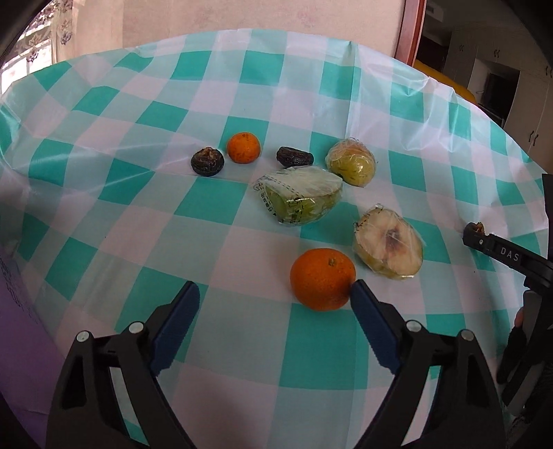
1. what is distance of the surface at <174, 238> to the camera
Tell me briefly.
Somewhere near 163 millimetres.
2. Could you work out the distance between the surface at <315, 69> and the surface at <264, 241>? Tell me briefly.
It's about 251 millimetres.
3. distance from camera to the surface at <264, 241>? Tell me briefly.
I'd estimate 171 millimetres.
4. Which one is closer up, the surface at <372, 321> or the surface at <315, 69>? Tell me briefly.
It looks like the surface at <372, 321> is nearer.
